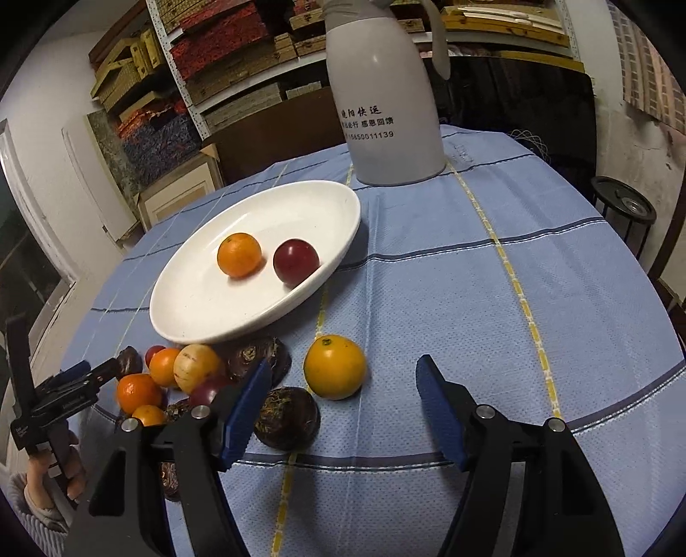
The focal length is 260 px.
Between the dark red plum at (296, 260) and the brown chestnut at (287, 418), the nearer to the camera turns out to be the brown chestnut.
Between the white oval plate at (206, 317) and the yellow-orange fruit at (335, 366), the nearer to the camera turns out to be the yellow-orange fruit.
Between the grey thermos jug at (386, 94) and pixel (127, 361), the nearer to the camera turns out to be pixel (127, 361).
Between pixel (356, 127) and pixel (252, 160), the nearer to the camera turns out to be pixel (356, 127).
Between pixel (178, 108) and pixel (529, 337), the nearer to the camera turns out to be pixel (529, 337).
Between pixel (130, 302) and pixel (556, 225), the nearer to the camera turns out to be pixel (556, 225).
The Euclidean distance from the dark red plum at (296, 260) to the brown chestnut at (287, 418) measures five inches.
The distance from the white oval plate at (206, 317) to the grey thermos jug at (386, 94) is thirteen inches.
